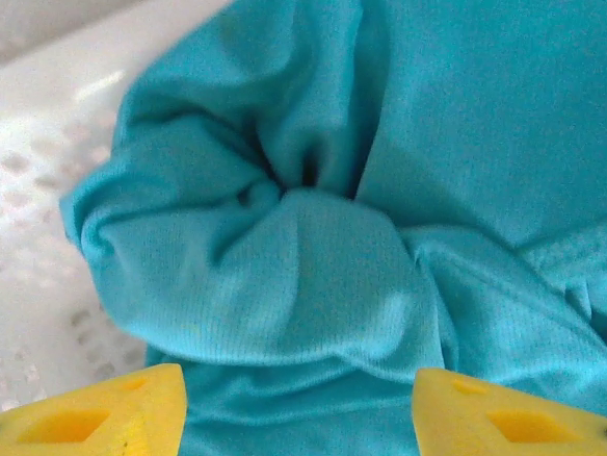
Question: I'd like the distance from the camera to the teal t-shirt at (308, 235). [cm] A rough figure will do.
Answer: The depth is 11 cm.

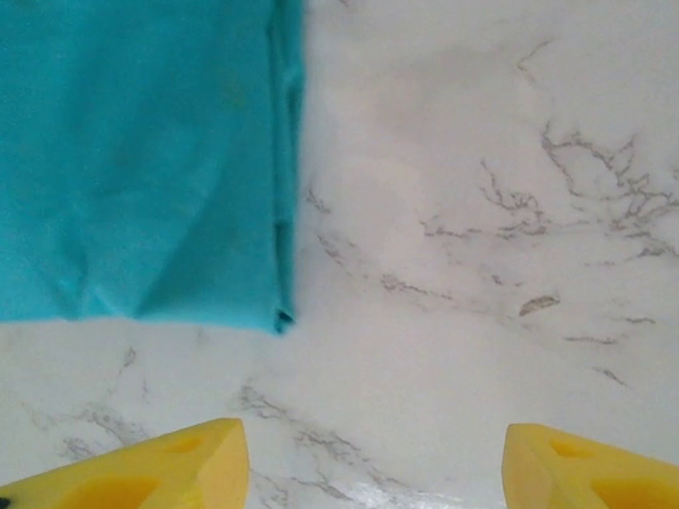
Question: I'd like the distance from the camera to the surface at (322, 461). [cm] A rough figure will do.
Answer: The depth is 24 cm.

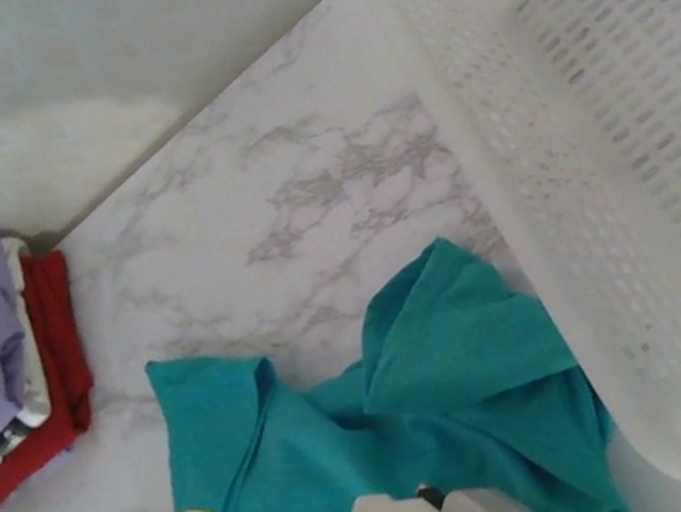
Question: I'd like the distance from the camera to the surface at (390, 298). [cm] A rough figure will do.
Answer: The depth is 39 cm.

